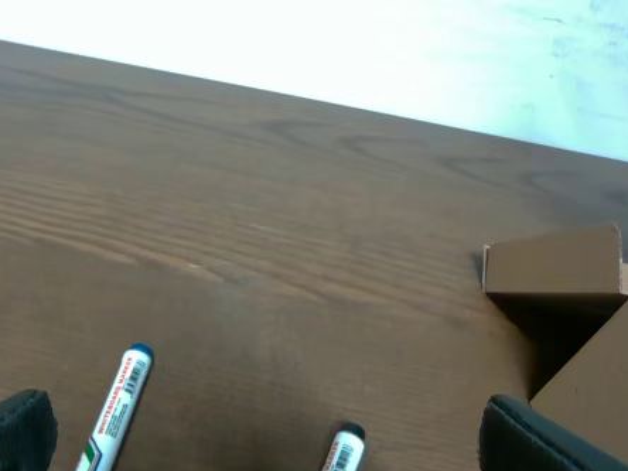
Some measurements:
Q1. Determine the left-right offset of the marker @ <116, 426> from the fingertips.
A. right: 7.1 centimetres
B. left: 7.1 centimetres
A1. B.

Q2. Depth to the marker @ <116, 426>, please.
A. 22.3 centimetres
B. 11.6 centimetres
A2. A.

